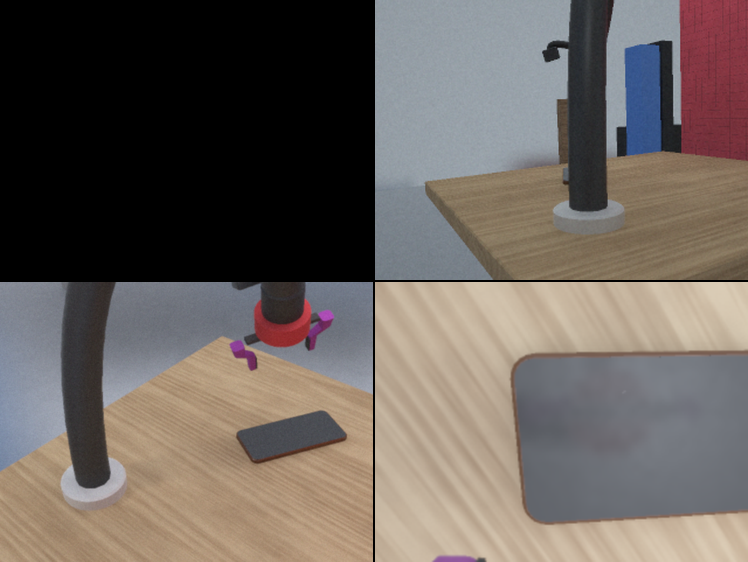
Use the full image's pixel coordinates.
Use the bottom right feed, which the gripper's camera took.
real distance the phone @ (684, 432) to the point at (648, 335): 4.5 cm
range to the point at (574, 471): 23.6 cm
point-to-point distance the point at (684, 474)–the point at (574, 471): 4.9 cm
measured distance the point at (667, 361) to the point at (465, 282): 8.6 cm
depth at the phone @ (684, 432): 22.9 cm
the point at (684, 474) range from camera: 23.2 cm
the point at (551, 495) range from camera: 23.9 cm
